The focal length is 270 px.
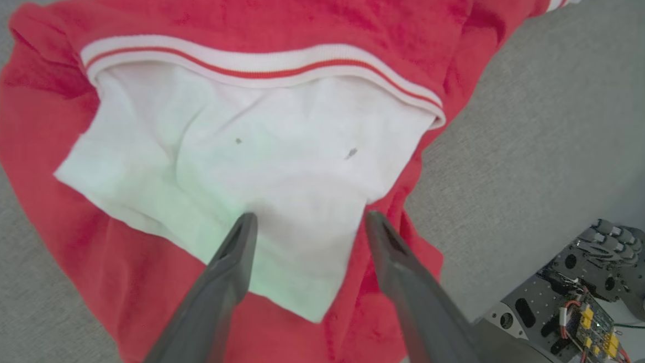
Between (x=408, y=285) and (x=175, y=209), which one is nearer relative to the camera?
(x=408, y=285)

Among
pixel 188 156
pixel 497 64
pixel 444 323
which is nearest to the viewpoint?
pixel 444 323

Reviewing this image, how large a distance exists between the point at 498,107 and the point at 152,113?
0.708 ft

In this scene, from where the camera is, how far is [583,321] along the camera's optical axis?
0.561 m

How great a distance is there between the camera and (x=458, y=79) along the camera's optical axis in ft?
0.522

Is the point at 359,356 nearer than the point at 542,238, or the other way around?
the point at 359,356

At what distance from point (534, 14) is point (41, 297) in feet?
1.166

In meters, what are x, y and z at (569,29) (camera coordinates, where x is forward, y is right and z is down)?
(0.204, 0.193, -0.119)

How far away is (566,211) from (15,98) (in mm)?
354

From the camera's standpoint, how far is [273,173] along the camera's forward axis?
11.8 centimetres

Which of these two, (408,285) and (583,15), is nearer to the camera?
(408,285)

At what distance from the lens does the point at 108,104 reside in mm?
105

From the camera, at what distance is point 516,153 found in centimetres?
20.2

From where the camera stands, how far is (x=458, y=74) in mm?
158

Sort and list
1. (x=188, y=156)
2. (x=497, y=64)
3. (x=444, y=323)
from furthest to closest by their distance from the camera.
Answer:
(x=497, y=64) > (x=188, y=156) > (x=444, y=323)

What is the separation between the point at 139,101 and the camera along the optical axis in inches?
4.33

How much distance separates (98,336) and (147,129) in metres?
0.133

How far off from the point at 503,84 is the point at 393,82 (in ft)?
0.399

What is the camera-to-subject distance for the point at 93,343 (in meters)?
0.149

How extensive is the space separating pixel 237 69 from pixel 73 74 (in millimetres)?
69

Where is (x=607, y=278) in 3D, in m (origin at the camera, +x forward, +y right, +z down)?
(0.551, 0.599, 0.204)

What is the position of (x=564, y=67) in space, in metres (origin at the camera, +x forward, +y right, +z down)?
(0.206, 0.189, -0.089)

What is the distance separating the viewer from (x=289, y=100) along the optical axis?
123 millimetres
